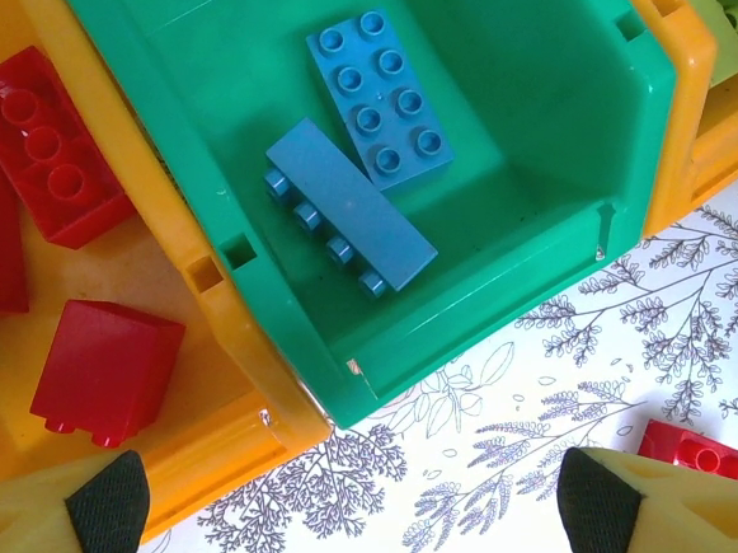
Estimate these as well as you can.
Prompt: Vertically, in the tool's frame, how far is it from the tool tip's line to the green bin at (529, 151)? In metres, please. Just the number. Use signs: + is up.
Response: +0.040

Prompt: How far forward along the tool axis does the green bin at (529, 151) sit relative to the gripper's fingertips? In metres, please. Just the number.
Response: 0.111

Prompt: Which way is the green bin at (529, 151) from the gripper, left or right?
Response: right

